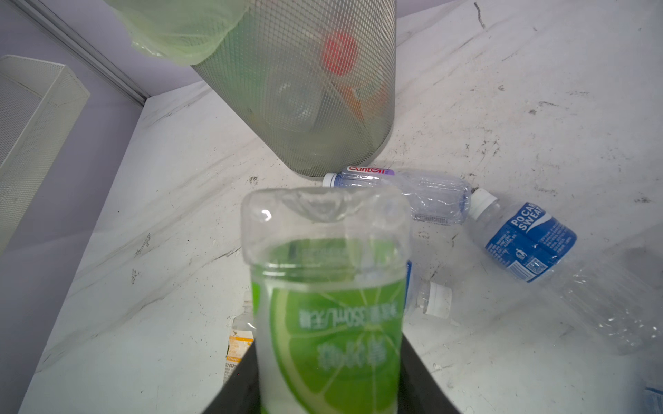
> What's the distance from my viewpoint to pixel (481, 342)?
0.245 m from the camera.
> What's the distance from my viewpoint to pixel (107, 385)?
0.363 m from the camera.
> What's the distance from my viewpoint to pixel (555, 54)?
0.341 m from the camera.
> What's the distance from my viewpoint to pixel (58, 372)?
0.403 m from the camera.
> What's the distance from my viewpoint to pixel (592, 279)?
0.237 m from the camera.
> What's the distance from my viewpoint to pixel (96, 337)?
0.405 m from the camera.
